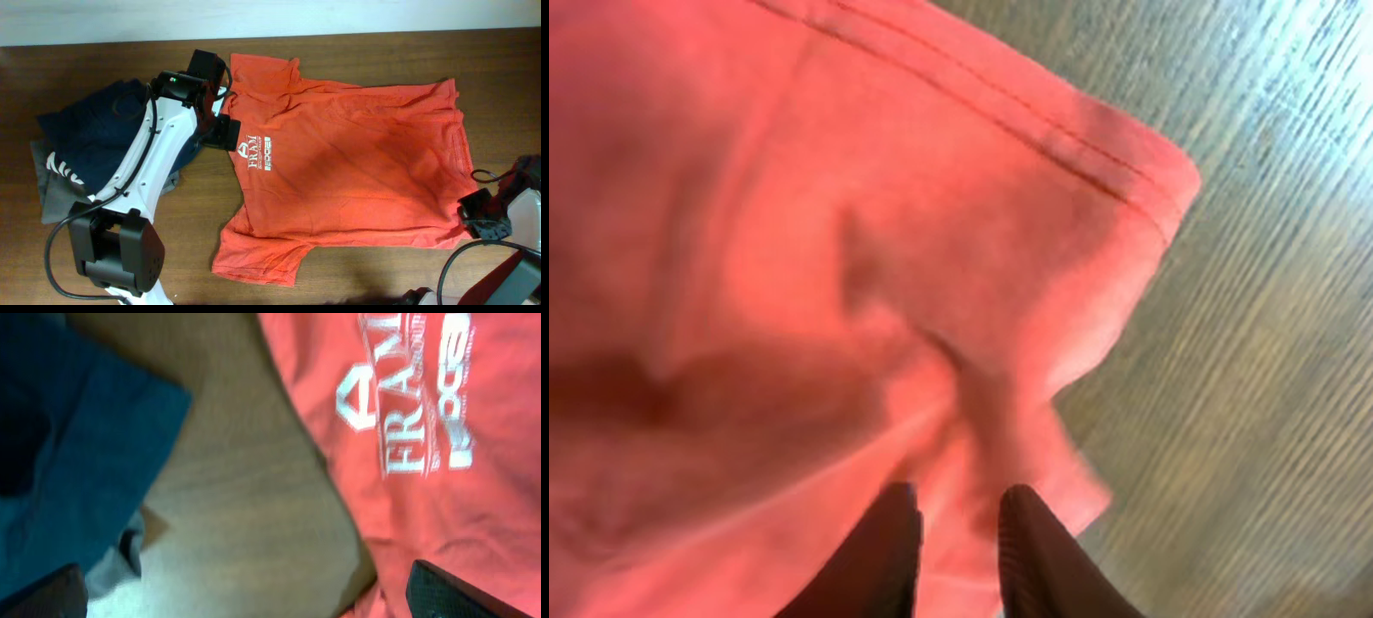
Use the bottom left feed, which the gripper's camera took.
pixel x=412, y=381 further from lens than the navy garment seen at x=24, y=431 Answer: Yes
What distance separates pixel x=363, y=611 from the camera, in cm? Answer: The depth is 26.6 centimeters.
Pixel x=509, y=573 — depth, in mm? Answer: Maybe 259 millimeters.
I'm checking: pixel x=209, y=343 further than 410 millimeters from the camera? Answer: No
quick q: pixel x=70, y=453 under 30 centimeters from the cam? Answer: Yes
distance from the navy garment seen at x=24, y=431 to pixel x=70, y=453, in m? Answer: My estimate is 0.026 meters.
